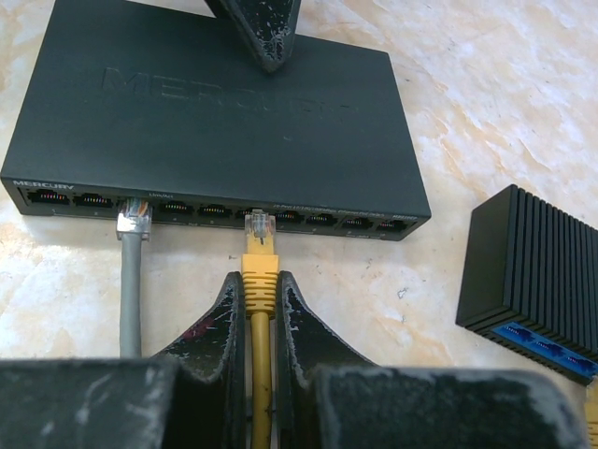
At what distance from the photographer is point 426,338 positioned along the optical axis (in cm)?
17.1

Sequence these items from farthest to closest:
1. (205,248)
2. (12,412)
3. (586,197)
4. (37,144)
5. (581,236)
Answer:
(586,197)
(581,236)
(205,248)
(37,144)
(12,412)

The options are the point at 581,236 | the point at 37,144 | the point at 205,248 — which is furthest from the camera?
the point at 581,236

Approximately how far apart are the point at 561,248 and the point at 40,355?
0.208m

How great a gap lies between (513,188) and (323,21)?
0.152 meters

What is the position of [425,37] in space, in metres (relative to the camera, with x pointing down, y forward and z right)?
(-0.127, 0.280, 0.086)

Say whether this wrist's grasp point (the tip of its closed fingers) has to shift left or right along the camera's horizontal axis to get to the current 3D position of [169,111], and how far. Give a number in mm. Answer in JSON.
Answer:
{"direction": "left", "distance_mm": 37}

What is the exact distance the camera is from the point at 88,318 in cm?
13.4

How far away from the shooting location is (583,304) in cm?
17.0

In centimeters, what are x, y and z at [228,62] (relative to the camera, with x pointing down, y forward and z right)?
(-7.0, 17.3, -3.1)

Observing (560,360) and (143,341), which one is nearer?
(143,341)

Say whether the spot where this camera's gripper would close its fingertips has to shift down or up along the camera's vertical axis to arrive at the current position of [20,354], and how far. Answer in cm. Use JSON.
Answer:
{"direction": "down", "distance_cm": 2.0}

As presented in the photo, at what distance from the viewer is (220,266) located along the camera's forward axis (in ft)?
0.518

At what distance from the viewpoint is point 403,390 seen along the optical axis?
3.3cm

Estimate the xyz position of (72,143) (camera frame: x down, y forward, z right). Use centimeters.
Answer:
(-2.7, 13.2, -7.7)

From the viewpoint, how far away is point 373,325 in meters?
0.166

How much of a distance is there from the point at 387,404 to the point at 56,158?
13.4 centimetres

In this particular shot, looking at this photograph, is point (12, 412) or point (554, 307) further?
point (554, 307)

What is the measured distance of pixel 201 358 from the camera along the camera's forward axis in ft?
0.244

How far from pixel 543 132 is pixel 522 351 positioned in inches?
6.22

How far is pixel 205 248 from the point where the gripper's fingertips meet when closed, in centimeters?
3.0

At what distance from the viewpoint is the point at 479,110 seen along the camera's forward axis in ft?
0.847

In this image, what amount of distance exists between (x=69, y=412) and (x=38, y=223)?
0.454 ft

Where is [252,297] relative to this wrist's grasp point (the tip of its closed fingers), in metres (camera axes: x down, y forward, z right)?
(-0.001, -0.033, -0.001)

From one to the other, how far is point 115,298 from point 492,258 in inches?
6.04

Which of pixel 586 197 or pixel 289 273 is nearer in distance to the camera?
pixel 289 273

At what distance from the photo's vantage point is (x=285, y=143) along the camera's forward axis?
162 millimetres
